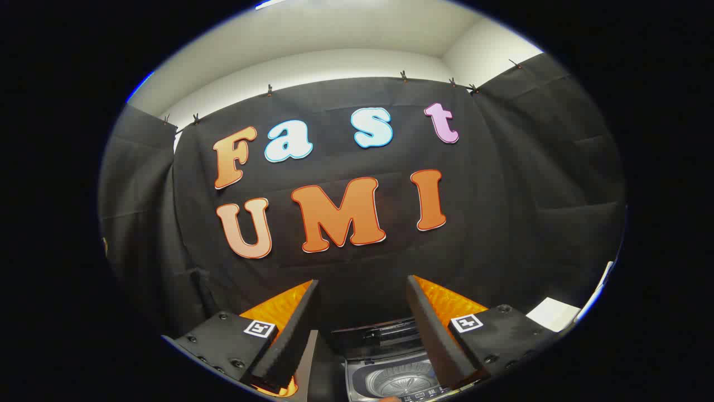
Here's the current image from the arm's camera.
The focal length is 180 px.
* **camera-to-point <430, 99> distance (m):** 0.882
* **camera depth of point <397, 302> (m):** 0.768
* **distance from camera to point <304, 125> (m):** 0.776
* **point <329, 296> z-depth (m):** 0.740
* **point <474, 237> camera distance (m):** 0.860
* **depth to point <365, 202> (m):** 0.793
